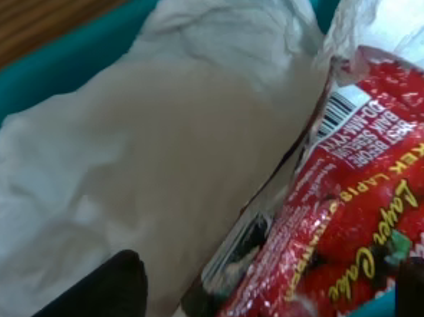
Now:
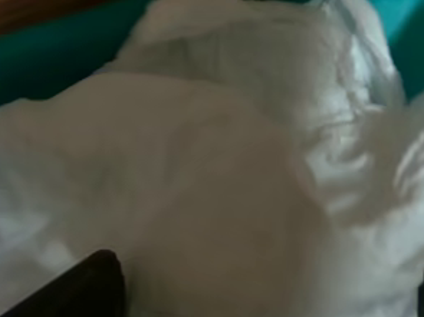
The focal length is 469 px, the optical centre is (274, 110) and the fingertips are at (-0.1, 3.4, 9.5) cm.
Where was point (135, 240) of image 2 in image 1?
[143, 184]
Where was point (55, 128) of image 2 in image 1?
[82, 111]
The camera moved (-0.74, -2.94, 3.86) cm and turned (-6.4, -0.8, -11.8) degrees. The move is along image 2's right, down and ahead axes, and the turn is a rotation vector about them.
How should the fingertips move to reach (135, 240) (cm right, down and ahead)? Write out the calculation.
In image 1: (143, 184)
Lens distortion: small
Without the rotation = (143, 184) rotated by (6.4, 0.8, 11.8) degrees = (144, 104)
Disparity in y = 104 − 240 = -136 px
Pixels from centre = 104 − 110 = -6 px
Depth = (focal length × move down − pixels from centre × move ahead) / disparity = (469 × (-2.94) − (-6) × 3.86) / (-136) = (-1378.86 − (-23.16)) / (-136) = -1355.7 / (-136) = 10.0 cm
Right of the camera = (x − centre x) × depth / focal length = (135 − 274) × 10.0 / 469 = -3.0 cm
Down from the camera = (y − centre y) × depth / focal length = (240 − 110) × 10.0 / 469 = 2.8 cm
Offset = (right, down, depth) − fingertips = (-3.0, 2.8, 10.0) − (-0.1, 3.4, 9.5) = (-2.9, -0.6, 0.5) cm
Is that point where the fingertips would close? maybe
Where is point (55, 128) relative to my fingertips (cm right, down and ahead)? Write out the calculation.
In image 1: (82, 111)
Lens distortion: small
Without the rotation = (82, 111) rotated by (6.4, 0.8, 11.8) degrees = (97, 20)
Disparity in y = 20 − 128 = -108 px
Pixels from centre = 20 − 110 = -90 px
Depth = (focal length × move down − pixels from centre × move ahead) / disparity = (469 × (-2.94) − (-90) × 3.86) / (-108) = (-1378.86 − (-347.4)) / (-108) = -1031.46 / (-108) = 9.6 cm
Right of the camera = (x − centre x) × depth / focal length = (55 − 274) × 9.6 / 469 = -4.5 cm
Down from the camera = (y − centre y) × depth / focal length = (128 − 110) × 9.6 / 469 = 0.4 cm
Offset = (right, down, depth) − fingertips = (-4.5, 0.4, 9.6) − (-0.1, 3.4, 9.5) = (-4.4, -3.0, 0.1) cm
Is that point where the fingertips would close? no
